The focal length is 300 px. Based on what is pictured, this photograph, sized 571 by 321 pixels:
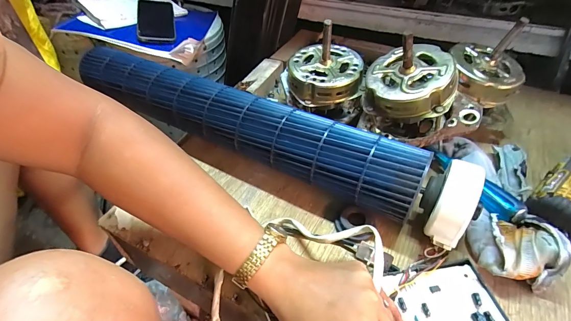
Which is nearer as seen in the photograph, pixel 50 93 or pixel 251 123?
pixel 50 93

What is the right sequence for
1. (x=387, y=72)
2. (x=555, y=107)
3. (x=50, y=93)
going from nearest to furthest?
(x=50, y=93) → (x=387, y=72) → (x=555, y=107)

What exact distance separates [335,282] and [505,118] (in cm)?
40.8

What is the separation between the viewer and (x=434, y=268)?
12.39 inches

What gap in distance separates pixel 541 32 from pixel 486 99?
0.261 m

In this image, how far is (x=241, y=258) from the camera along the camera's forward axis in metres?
0.260

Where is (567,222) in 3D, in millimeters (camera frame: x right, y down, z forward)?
(295, 64, 316)

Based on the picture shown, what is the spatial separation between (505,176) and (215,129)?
39.6 cm

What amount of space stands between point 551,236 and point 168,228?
14.47 inches

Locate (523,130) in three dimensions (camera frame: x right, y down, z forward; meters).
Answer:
(0.376, -0.047, 0.477)

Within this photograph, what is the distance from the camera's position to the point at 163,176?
0.876ft

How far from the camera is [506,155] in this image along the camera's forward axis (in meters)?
0.428

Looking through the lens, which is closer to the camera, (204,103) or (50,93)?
(50,93)

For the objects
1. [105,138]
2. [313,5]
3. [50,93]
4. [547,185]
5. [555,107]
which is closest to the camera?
[50,93]

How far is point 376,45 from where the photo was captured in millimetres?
638

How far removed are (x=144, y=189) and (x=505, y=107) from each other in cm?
53.2

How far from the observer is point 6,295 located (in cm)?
14.0

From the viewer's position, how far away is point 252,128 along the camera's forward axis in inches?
15.33

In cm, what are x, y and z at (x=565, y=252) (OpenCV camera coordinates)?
(26.2, 8.6, 28.3)

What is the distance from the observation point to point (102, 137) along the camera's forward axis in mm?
258

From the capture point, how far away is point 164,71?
18.55 inches

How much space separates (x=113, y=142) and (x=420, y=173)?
29.3cm

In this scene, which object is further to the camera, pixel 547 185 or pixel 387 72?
pixel 387 72
